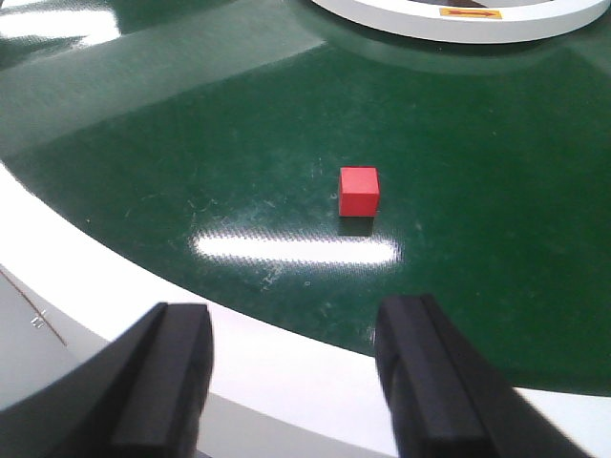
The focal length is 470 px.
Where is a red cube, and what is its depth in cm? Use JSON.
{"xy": [359, 185], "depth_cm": 44.0}
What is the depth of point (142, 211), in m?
0.462
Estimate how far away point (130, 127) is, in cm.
54.6
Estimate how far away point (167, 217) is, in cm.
45.7
